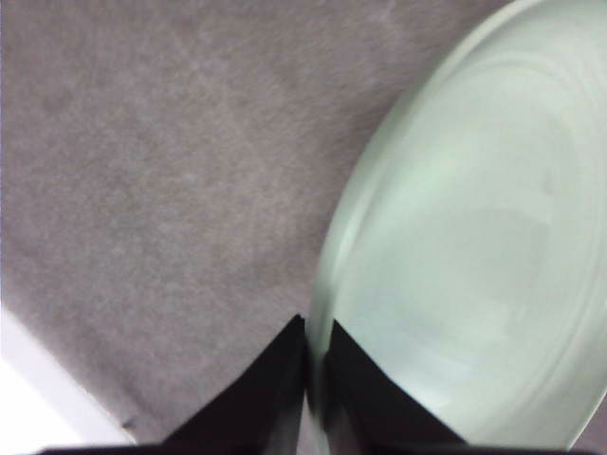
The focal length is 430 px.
At what distance from the camera does the surface at [451, 290] appear? (Unit: cm) A rough figure will do. Use a full sentence.
Answer:
Along the camera's viewing axis, the surface at [451, 290] is 16 centimetres out.
Estimate the real-world distance between the surface at [298, 266] and the surface at [463, 213]. (Unit: cm) A rough figure will do. Use a full sentence.
Answer:
A straight line from the surface at [298, 266] to the surface at [463, 213] would be 11 centimetres long.
is the surface at [463, 213] nearer to camera compared to the surface at [298, 266]
Answer:
Yes
Identify the one closer to the camera: the surface at [502, 438] or the surface at [383, 32]. Use a full sentence.
Answer:
Comparing how far the surface at [502, 438] and the surface at [383, 32] are from the camera, the nearer is the surface at [502, 438].
Distance from the surface at [261, 95] to the surface at [502, 438]? (Unit: cm) A rough figure will do. Use a full sentence.
Answer:
In the real scene, the surface at [502, 438] and the surface at [261, 95] are separated by 19 centimetres, point to point.
Which one's further back, the surface at [261, 95] or the surface at [295, 361]? Use a full sentence.
Answer:
Between the surface at [295, 361] and the surface at [261, 95], the one that lies farther from the camera is the surface at [261, 95].
If I drew a straight line from the surface at [383, 32] to the surface at [451, 290], how long would it be? (Unit: cm) A rough figure will do. Use a full sentence.
Answer:
Measured in 3D, the distance from the surface at [383, 32] to the surface at [451, 290] is 14 centimetres.
